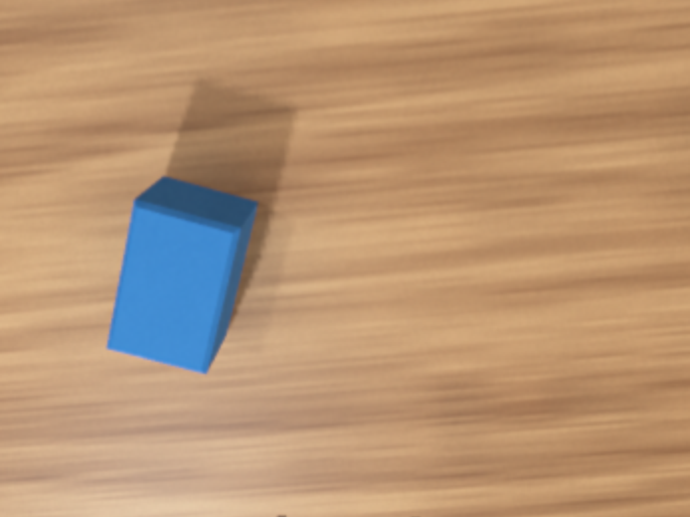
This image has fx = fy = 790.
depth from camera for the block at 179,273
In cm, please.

Maybe 16 cm.

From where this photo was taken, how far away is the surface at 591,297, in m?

Somewhere near 0.18 m.

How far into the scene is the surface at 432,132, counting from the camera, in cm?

17 cm, roughly.

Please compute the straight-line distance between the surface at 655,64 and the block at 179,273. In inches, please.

Around 4 in.

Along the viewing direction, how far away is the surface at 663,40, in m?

Somewhere near 0.16 m.

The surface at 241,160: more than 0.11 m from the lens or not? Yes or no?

yes

